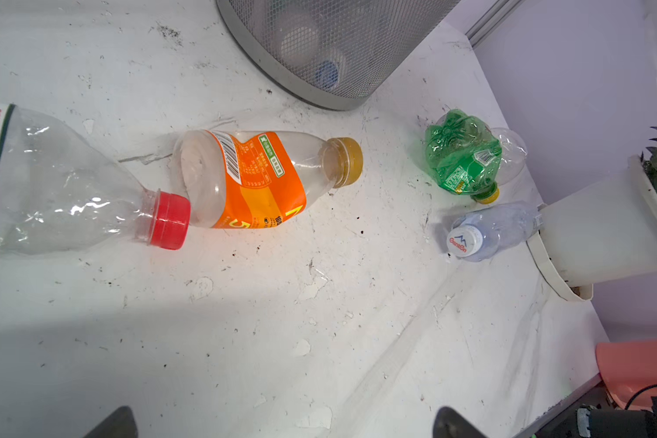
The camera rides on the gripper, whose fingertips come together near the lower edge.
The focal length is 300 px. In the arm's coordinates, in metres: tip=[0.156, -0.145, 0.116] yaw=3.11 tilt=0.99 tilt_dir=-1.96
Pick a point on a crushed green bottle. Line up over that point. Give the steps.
Crushed green bottle: at (461, 153)
Where the gripper would land: (203, 417)
Gap right in the image: about 0.272 m
Gap up in the image: about 0.265 m
Image right, in the arm's axes = (cos(yaw), sin(yaw)) = (cos(3.11), sin(3.11)) = (-1.000, 0.032)
Image up, in the arm's axes = (-sin(yaw), cos(yaw)) = (-0.032, -1.000)
Move = gap right * image right + gap up * image up = 0.272 * (-1.000, 0.032) + 0.265 * (-0.032, -1.000) = (-0.280, -0.256) m
New position = tip + move = (0.156, -0.145) + (-0.280, -0.256) = (-0.124, -0.401) m
Length of the move = sqrt((-0.280)^2 + (-0.256)^2) = 0.379 m
Lined up already (within 0.02 m)? 0.379 >= 0.02, so no
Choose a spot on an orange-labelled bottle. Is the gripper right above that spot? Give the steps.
Orange-labelled bottle: at (262, 181)
Where the gripper would land: (203, 417)
Gap right in the image: about 0.021 m
Gap up in the image: about 0.152 m
Image right, in the arm's axes = (cos(yaw), sin(yaw)) = (cos(3.11), sin(3.11)) = (-1.000, 0.032)
Image up, in the arm's axes = (-sin(yaw), cos(yaw)) = (-0.032, -1.000)
Move = gap right * image right + gap up * image up = 0.021 * (-1.000, 0.032) + 0.152 * (-0.032, -1.000) = (-0.026, -0.151) m
New position = tip + move = (0.156, -0.145) + (-0.026, -0.151) = (0.130, -0.296) m
Length of the move = sqrt((-0.026)^2 + (-0.151)^2) = 0.153 m
Lined up (within 0.02 m)? 0.153 >= 0.02, so no
